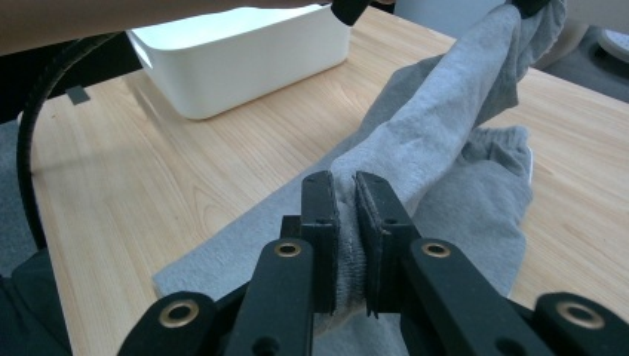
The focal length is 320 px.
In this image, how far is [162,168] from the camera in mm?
339

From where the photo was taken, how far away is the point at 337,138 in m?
0.363

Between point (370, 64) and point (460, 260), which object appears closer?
point (460, 260)

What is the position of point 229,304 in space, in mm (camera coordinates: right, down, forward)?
(-17, 26, 66)

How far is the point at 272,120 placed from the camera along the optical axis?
1.278 ft

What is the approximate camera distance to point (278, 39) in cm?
37.3

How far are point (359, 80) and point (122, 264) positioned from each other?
1.152ft

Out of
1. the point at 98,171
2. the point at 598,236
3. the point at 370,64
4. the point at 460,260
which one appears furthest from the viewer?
the point at 370,64

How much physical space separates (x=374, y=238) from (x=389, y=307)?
1.8 centimetres

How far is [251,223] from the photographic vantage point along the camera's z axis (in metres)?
0.286

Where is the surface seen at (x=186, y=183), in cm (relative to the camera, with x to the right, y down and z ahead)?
(-12.8, 0.6, 32.4)

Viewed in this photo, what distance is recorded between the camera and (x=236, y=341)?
0.047 m

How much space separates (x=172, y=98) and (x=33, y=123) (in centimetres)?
13.4

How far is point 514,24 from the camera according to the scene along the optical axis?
0.215 meters

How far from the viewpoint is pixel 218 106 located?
15.18 inches

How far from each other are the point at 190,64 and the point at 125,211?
159 mm

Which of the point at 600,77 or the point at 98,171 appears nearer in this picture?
the point at 98,171
